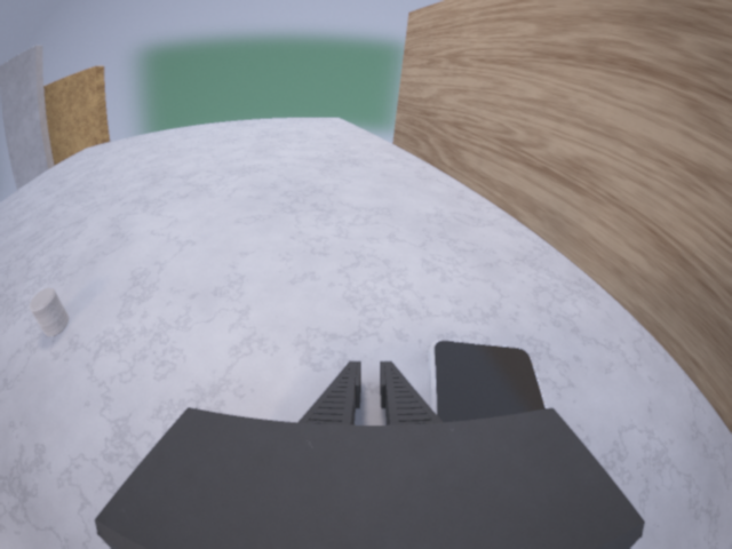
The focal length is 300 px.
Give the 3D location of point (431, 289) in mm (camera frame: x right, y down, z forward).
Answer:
(52, 12, 231)

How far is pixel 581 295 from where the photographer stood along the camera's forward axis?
0.803 feet

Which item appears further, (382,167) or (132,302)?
(382,167)

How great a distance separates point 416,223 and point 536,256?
5.65 inches

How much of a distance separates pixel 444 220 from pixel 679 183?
0.443 metres

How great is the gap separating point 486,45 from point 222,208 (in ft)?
2.766

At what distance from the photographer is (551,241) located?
23.52 inches

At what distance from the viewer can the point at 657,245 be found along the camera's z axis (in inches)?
13.70

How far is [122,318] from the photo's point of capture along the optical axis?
0.165m

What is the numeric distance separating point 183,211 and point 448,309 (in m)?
0.316

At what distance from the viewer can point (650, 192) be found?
0.345m

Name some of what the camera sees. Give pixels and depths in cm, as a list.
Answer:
- cylinder [49, 311]: 12.7 cm

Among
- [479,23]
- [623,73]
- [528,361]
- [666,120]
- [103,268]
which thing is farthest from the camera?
[479,23]

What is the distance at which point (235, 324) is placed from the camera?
180mm

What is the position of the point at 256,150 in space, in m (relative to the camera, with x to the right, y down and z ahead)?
(-0.234, -0.266, 0.575)

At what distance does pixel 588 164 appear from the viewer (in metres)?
0.465

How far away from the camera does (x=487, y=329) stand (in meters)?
0.198

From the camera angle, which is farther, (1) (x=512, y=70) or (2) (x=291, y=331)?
(1) (x=512, y=70)
